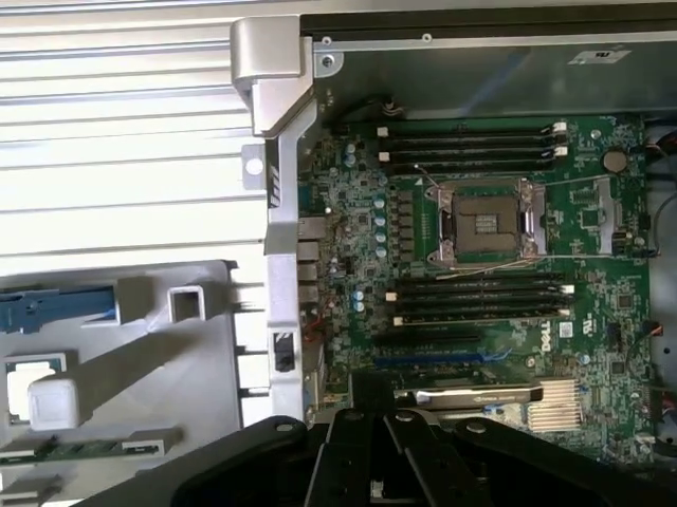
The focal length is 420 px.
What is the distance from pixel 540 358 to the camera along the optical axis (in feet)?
1.188

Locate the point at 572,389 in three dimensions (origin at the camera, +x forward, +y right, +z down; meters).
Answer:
(0.354, 0.202, 0.113)

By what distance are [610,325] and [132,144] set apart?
0.455 meters

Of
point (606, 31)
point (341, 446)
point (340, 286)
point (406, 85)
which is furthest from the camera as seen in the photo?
point (340, 286)

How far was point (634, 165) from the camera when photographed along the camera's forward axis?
0.359 m

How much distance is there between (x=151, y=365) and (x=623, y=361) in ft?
1.341

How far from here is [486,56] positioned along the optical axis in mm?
224

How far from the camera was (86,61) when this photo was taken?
37.4 cm

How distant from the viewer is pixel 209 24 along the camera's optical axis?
371mm

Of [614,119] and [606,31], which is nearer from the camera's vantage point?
[606,31]

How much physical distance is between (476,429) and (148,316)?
34.0cm

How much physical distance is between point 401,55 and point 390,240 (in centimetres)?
16.9

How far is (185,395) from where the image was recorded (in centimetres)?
37.1

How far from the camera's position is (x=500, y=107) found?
0.336 m

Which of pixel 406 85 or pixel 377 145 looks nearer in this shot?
pixel 406 85

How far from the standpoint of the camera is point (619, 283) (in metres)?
0.361

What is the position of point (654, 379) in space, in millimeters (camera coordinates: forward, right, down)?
(364, 280, 108)

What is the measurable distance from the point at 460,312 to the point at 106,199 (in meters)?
0.329

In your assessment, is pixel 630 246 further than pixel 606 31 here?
Yes

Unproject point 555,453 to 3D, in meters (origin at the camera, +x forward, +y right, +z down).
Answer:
(0.090, 0.048, 0.043)

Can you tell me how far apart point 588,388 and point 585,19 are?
298mm

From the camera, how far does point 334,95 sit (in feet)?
0.940

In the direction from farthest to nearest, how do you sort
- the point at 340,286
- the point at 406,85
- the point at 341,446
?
the point at 340,286 → the point at 406,85 → the point at 341,446
